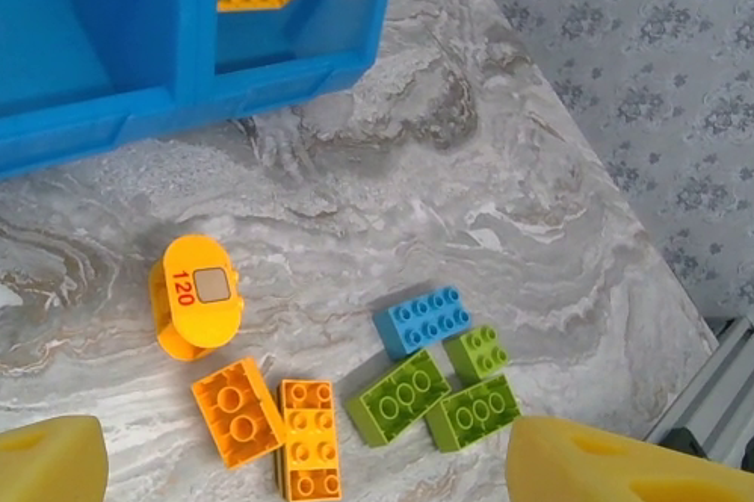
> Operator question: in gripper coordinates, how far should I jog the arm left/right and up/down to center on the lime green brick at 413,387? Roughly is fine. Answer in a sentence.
You'd move 7 centimeters right and 18 centimeters down.
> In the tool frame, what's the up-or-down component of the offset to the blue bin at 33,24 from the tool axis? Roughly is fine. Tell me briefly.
Roughly 3 centimeters up.
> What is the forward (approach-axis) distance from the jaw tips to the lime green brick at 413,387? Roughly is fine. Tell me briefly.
The lime green brick at 413,387: 22 centimeters.
